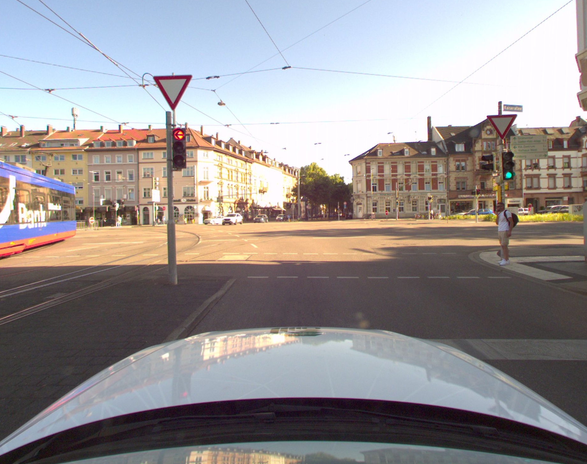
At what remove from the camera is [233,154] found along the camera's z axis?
2579 inches

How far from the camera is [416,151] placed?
57.9 m

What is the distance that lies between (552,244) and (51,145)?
74492 mm

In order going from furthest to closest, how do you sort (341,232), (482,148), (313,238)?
1. (482,148)
2. (341,232)
3. (313,238)

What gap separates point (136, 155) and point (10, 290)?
58.6m

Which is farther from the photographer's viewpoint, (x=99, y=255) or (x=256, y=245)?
(x=256, y=245)

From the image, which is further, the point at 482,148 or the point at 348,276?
the point at 482,148

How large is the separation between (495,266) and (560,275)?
152 cm

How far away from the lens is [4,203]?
10328 mm

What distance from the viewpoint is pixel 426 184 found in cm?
5706

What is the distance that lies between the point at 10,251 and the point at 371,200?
174ft

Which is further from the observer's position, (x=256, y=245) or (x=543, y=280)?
(x=256, y=245)

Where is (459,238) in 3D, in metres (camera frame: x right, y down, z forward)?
(8.14, 0.31, 15.26)

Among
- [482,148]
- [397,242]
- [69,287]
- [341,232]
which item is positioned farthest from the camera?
[482,148]

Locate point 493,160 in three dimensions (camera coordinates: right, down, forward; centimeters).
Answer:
(581, -206, 889)

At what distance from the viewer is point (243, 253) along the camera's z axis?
10.8 m

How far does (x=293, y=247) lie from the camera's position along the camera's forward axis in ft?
40.9

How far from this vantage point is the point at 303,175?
6094 cm

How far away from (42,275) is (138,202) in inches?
2194

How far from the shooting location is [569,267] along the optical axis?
24.8 ft

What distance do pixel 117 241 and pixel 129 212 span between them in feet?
154

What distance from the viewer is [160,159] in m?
57.2

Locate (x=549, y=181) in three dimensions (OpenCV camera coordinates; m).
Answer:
(47.17, -9.27, 56.73)
